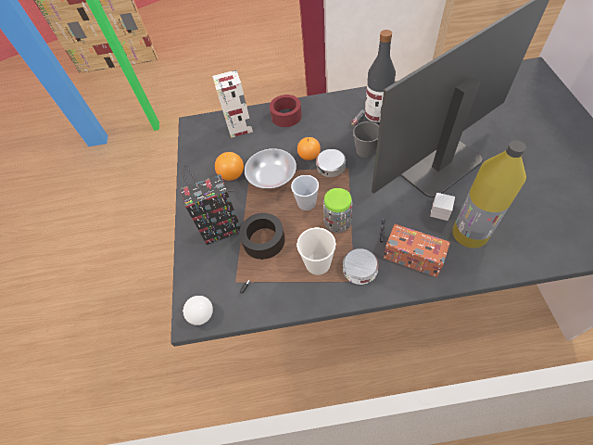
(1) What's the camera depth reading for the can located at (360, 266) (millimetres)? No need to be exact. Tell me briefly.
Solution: About 926 mm.
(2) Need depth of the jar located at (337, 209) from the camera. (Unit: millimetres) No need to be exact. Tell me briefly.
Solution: About 936 mm.
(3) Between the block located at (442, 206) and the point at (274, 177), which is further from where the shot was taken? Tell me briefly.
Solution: It would be the point at (274, 177).
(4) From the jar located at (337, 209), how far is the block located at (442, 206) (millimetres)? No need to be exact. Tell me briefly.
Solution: It's about 277 mm.
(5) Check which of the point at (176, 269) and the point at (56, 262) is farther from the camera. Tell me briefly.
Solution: The point at (56, 262) sits farther back.
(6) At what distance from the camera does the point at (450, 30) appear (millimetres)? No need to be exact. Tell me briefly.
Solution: That's 1950 mm.
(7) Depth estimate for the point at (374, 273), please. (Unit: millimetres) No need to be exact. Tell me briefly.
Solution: Close to 917 mm.
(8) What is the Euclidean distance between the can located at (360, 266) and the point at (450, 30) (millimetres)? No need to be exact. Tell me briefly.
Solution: Around 1603 mm, point to point.
